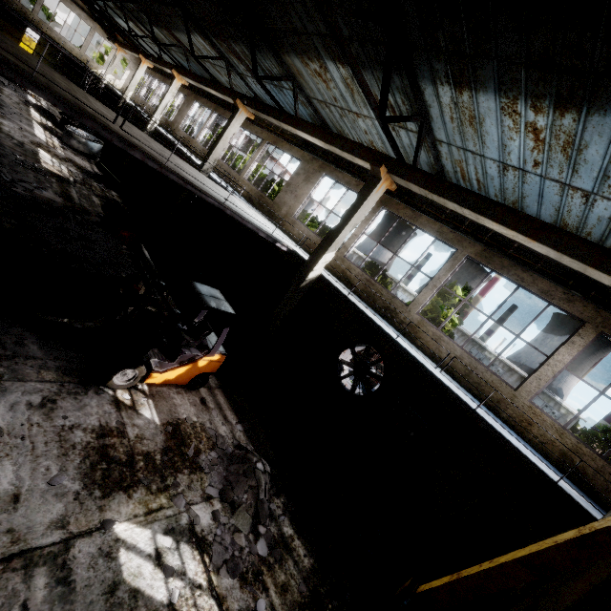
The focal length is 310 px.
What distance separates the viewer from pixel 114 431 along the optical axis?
5512mm

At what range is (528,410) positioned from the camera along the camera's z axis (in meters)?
8.54

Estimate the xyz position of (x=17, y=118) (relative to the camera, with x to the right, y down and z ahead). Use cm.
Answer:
(-1575, -1021, 1672)

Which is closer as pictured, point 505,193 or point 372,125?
point 505,193

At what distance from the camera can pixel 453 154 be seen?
9586 mm

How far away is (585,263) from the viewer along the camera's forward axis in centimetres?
621

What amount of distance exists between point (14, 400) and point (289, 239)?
38.7 ft

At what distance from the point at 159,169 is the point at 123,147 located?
85cm

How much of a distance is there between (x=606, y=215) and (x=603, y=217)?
126 millimetres

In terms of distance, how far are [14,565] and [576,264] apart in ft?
33.5

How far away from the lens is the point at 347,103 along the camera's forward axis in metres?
11.7

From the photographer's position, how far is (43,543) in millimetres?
3744

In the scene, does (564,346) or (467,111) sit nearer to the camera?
(467,111)

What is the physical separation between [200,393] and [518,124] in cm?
983

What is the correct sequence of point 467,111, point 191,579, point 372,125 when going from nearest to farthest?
1. point 191,579
2. point 467,111
3. point 372,125

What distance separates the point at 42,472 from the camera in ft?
14.2

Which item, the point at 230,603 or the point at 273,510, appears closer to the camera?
the point at 230,603

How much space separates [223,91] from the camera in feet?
54.6

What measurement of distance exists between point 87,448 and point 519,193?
39.4 feet

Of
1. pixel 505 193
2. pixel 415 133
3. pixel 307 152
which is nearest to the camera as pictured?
pixel 505 193

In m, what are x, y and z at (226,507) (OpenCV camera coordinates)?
(-1.48, 3.78, 5.73)

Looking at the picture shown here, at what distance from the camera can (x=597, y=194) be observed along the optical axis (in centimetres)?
696

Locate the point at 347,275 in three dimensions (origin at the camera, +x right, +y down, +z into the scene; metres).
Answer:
(1.76, -1.28, 12.98)
